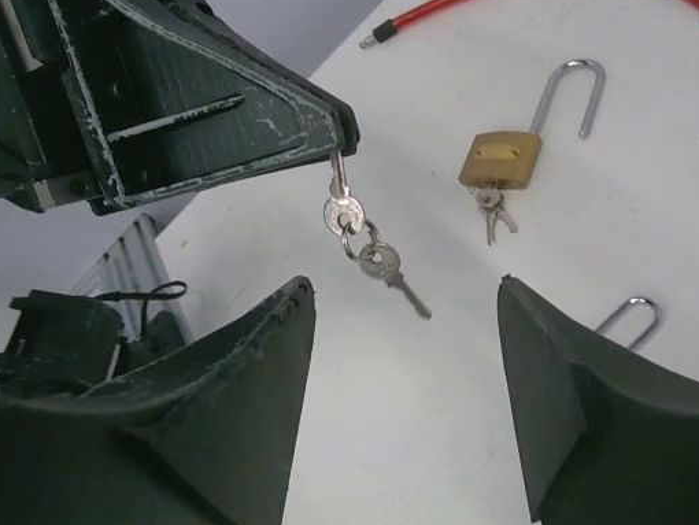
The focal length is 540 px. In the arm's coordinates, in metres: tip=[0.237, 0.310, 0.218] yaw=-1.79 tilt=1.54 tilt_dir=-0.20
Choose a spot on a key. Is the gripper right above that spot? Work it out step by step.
Key: pixel (340, 211)
Spot straight below the gripper: (599, 452)
Offset right in the picture ≈ -0.021 m
Offset up in the picture ≈ 0.032 m
Picture right, in the arm's axes = (cos(yaw), sin(yaw)) = (cos(-1.79), sin(-1.79)) = (-0.217, -0.976)
Picture up, in the arm's axes = (-sin(yaw), cos(yaw)) = (0.976, -0.217)
Move = offset right · picture right + offset up · picture up = -0.021 · (-0.217, -0.976) + 0.032 · (0.976, -0.217) = (0.036, 0.014) m
New position = tip + move = (0.237, 0.310) + (0.036, 0.014) = (0.273, 0.324) m
Length of the move = √(0.036² + 0.014²) = 0.039 m
Lined up (within 0.02 m)? 0.039 ≥ 0.02, so no
